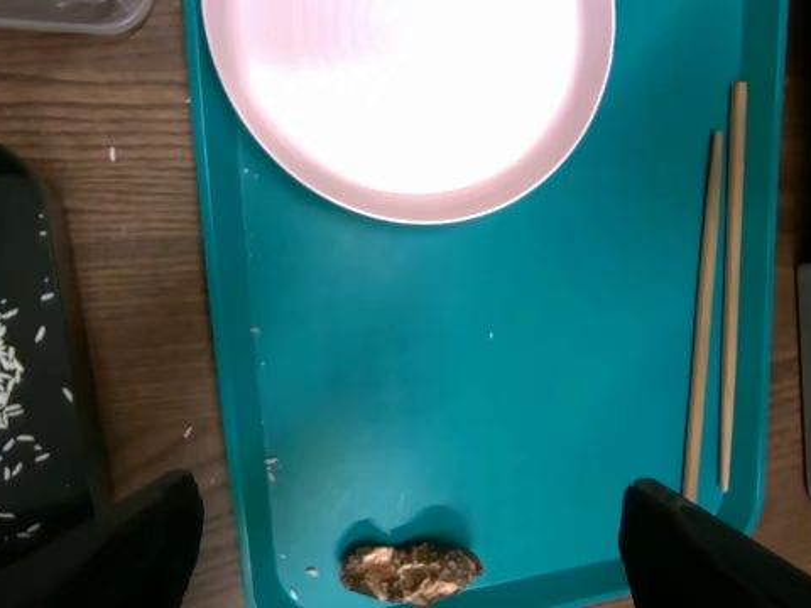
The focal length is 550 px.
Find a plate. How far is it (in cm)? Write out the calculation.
Position in the image: (418, 102)
Edges: (239, 112), (595, 112)
Size in pixels = 595 - 239 = 356 px
Actual size ≈ 16.5 cm
Distance from the camera = focal length · actual size / size in pixels = 550 · 16.5 / 356 = 25.5 cm
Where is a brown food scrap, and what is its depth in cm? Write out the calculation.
Position in the image: (418, 575)
Edges: (342, 574), (480, 574)
Size in pixels = 480 - 342 = 138 px
Actual size ≈ 7.1 cm
Distance from the camera = focal length · actual size / size in pixels = 550 · 7.1 / 138 = 28.3 cm
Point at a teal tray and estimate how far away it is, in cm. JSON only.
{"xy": [455, 357], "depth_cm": 28.6}
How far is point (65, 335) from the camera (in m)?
0.240
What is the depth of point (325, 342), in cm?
26.9
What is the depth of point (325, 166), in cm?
25.0
